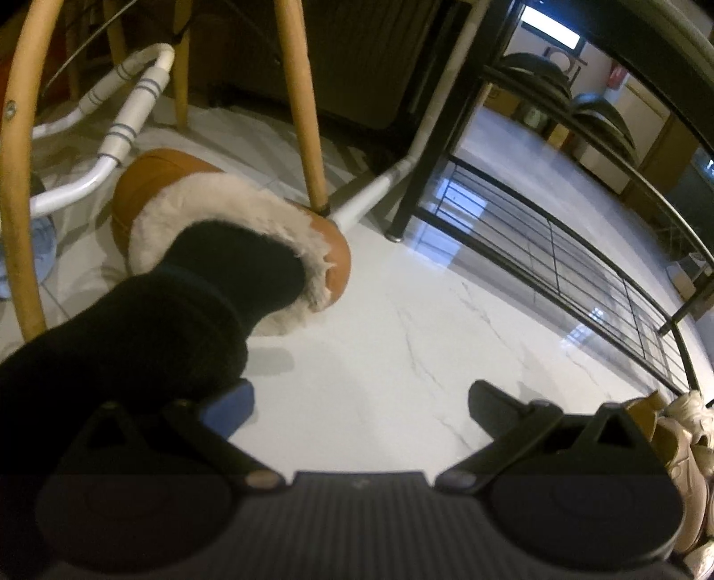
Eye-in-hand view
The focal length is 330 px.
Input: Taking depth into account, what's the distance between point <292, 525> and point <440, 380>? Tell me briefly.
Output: Somewhere around 28.7 centimetres.
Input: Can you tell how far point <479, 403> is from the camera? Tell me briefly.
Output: 12.2 centimetres, roughly.
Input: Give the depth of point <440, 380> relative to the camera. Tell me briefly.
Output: Approximately 31.5 centimetres.
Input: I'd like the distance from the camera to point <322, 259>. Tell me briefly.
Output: 27.5 centimetres from the camera.
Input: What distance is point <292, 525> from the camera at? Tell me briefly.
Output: The camera is 4.6 centimetres from point <292, 525>.
